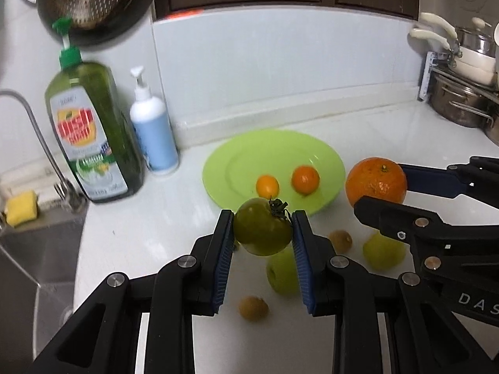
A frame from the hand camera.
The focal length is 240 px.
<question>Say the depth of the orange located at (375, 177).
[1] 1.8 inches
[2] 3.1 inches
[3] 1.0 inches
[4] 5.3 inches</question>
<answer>[4] 5.3 inches</answer>
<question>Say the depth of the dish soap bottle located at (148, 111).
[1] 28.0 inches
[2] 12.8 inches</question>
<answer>[2] 12.8 inches</answer>
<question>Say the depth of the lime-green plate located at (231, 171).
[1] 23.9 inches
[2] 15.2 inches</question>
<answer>[2] 15.2 inches</answer>
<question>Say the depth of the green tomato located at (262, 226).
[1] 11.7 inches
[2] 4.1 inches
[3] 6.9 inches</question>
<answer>[2] 4.1 inches</answer>
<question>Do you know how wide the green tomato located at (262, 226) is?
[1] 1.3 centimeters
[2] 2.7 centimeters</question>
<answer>[2] 2.7 centimeters</answer>
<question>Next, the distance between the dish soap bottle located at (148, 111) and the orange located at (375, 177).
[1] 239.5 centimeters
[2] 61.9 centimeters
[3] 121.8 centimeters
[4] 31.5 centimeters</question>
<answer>[4] 31.5 centimeters</answer>
